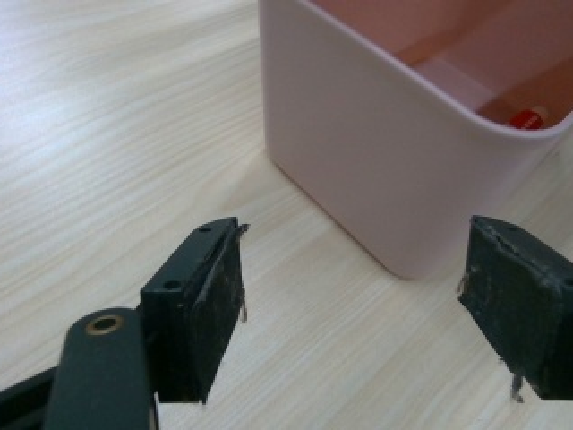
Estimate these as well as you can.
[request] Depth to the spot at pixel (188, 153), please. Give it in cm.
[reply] Somewhere near 28 centimeters.
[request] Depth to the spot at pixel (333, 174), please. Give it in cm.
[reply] Somewhere near 21 centimeters.
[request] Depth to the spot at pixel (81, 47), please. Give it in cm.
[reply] Somewhere near 34 centimeters.
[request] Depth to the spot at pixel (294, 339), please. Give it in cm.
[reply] Somewhere near 21 centimeters.
